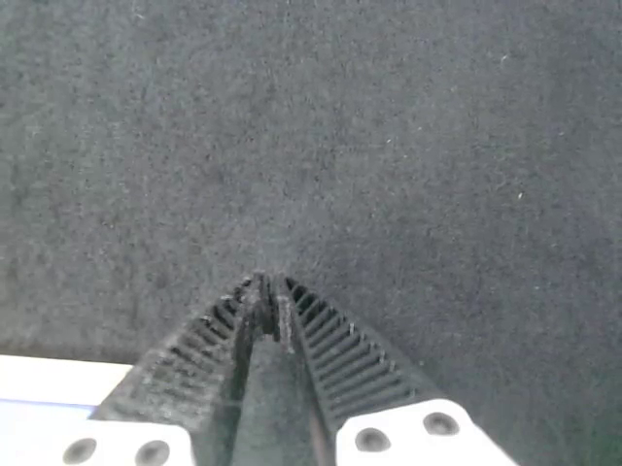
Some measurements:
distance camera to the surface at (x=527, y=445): 0.149 metres.
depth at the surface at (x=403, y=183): 0.151 metres.
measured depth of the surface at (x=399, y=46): 0.153 metres.
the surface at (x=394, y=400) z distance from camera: 0.084 metres.
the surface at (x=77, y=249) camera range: 0.148 metres.
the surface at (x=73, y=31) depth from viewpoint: 0.150 metres.
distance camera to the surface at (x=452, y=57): 0.153 metres.
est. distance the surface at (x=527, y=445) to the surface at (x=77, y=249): 0.164 metres.
